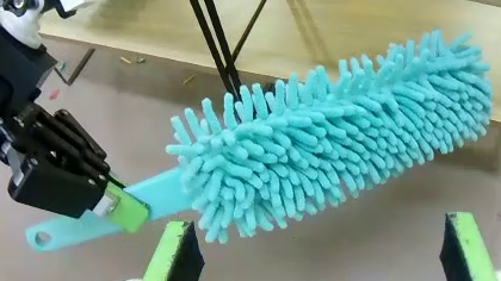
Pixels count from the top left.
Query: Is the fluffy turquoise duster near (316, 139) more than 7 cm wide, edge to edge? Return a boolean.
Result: True
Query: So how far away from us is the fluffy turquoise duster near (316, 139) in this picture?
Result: 31.4 cm.
